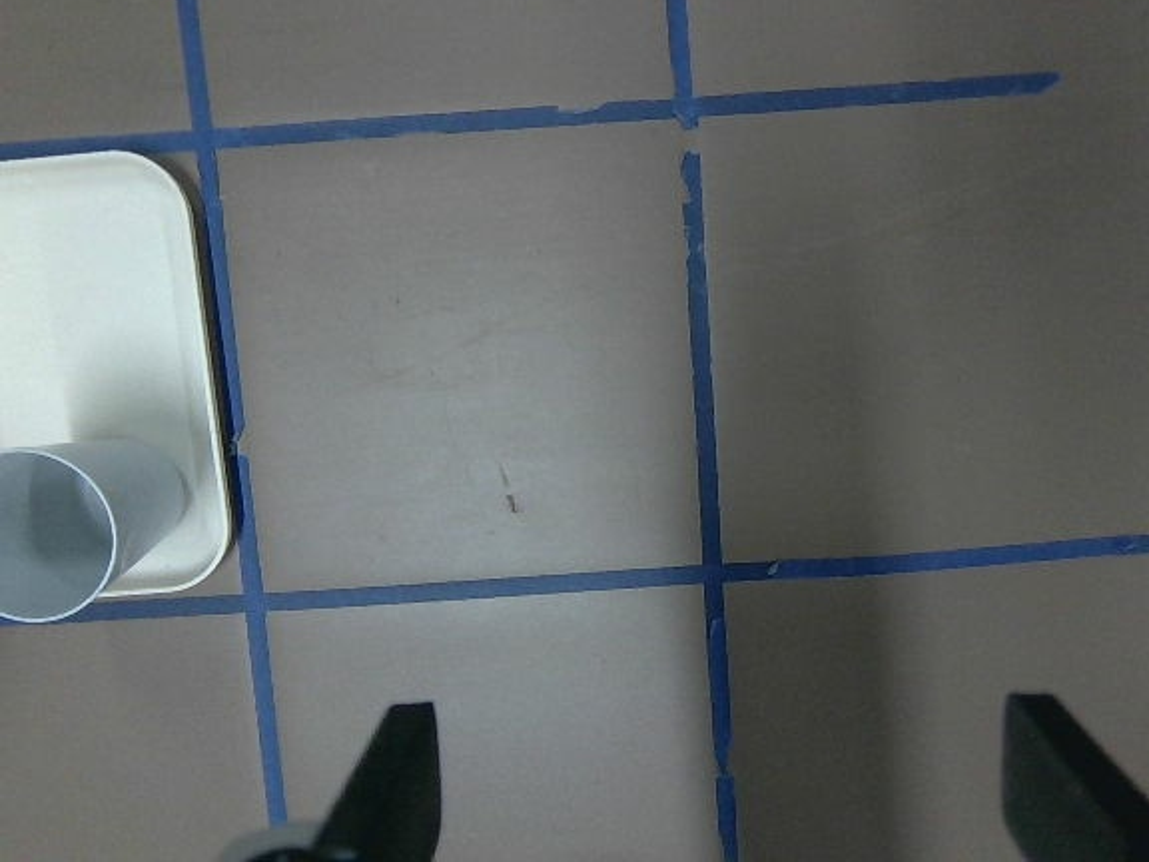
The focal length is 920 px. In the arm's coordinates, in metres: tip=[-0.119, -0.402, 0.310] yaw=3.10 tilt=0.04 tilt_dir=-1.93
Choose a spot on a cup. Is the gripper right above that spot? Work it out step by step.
Cup: at (72, 553)
Spot straight below the gripper: (664, 453)
Error right in the image ≈ -0.292 m
Error up in the image ≈ -0.040 m
Image right, in the arm's axes = (cos(yaw), sin(yaw)) = (cos(3.10), sin(3.10)) = (-0.999, 0.042)
Image up, in the arm's axes = (-sin(yaw), cos(yaw)) = (-0.042, -0.999)
Move = error right · image right + error up · image up = -0.292 · (-0.999, 0.042) + (-0.040) · (-0.042, -0.999) = (0.293, 0.028) m
New position = tip + move = (-0.119, -0.402) + (0.293, 0.028) = (0.174, -0.374) m
Length of the move = √(0.293² + 0.028²) = 0.294 m
Lined up (within 0.02 m)? 0.294 ≥ 0.02, so no
